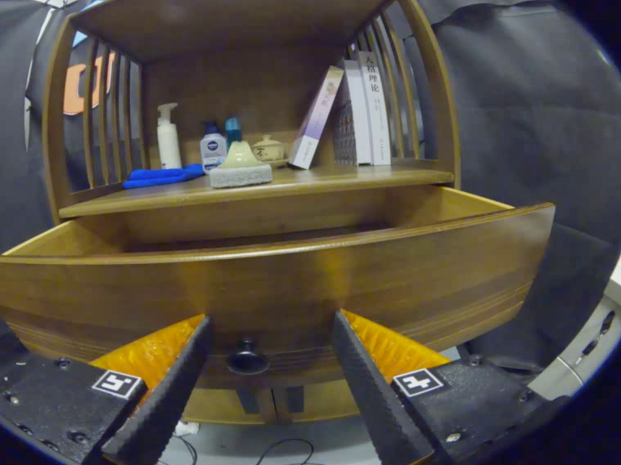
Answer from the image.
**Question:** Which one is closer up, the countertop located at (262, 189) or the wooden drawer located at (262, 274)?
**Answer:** the wooden drawer

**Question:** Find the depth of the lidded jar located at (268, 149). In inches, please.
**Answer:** 20.2 in

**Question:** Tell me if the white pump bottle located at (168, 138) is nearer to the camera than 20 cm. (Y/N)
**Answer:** N

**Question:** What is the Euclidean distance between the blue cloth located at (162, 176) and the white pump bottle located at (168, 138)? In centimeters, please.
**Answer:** 11.5 cm

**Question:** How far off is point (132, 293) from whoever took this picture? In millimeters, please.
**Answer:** 122 mm

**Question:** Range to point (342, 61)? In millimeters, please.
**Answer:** 405 mm

